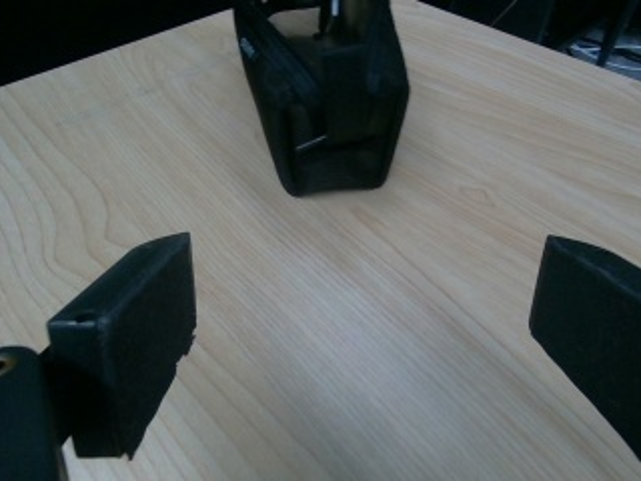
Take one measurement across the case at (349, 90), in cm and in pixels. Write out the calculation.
Actual size ≈ 7.1 cm
Opposite edges: (256, 100), (407, 85)
Size in the image = √((407 − 256)² + (100 − 85)²) = 152 px
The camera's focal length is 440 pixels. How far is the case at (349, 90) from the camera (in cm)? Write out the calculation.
Distance = focal length × actual size ÷ size in the image = 440 × 7.1 ÷ 152 = 20.6 cm
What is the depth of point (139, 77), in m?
0.33
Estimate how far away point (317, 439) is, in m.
0.16
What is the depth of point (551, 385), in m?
0.17
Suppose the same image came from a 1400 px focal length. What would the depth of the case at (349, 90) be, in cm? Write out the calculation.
Distance = focal length × actual size ÷ size in the image = 1400 × 7.1 ÷ 152 = 65.4 cm
